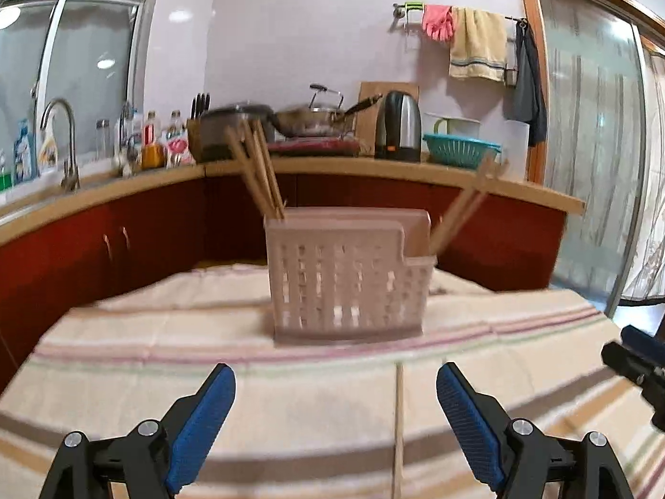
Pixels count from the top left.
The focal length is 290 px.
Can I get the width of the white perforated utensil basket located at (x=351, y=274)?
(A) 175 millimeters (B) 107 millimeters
A
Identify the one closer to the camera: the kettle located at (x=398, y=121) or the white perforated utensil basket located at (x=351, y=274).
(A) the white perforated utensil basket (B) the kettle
A
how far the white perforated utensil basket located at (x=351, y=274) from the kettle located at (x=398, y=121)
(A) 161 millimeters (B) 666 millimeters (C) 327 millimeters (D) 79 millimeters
B
